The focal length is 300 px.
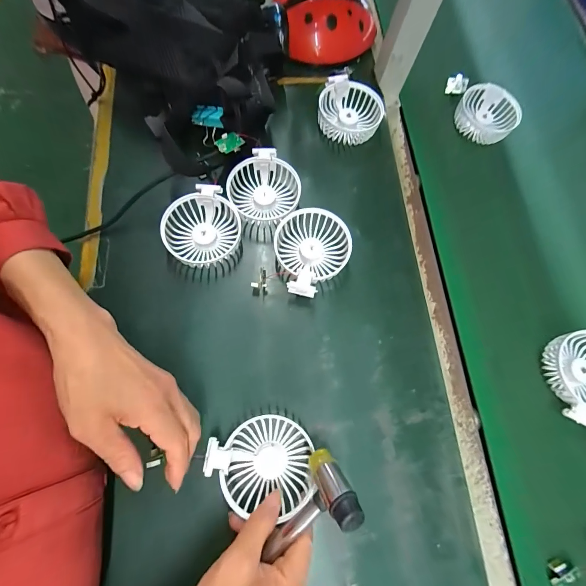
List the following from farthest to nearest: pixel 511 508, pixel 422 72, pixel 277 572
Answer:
1. pixel 422 72
2. pixel 511 508
3. pixel 277 572

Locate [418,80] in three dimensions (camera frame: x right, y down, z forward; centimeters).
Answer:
(18.5, -31.5, 44.5)

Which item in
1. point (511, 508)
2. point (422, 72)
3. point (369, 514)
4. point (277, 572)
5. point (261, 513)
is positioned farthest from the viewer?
point (422, 72)

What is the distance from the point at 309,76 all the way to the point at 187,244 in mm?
325

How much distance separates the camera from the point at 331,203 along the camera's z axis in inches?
15.67

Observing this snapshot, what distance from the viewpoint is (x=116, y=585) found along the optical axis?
275 millimetres

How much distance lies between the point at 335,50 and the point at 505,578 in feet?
2.27

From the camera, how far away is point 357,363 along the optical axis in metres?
0.34

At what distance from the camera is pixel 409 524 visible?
30.0 centimetres

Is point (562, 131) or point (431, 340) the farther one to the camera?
point (562, 131)

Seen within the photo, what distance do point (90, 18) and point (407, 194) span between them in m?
0.44

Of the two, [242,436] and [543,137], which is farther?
[543,137]

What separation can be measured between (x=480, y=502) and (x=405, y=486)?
0.08 m

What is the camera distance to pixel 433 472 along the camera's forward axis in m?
0.31

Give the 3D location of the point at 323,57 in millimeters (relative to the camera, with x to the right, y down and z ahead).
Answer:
(48, -370, 472)

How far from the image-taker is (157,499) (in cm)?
30.9

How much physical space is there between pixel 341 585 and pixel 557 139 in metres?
0.76

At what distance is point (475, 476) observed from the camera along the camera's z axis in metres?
0.32

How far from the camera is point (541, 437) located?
1.202 feet

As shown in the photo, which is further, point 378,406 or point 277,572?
point 378,406

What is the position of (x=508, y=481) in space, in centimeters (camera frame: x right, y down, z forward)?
(25.9, 22.8, 36.3)

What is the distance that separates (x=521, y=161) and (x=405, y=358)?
1.711ft

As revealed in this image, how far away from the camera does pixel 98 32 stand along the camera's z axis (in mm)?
365
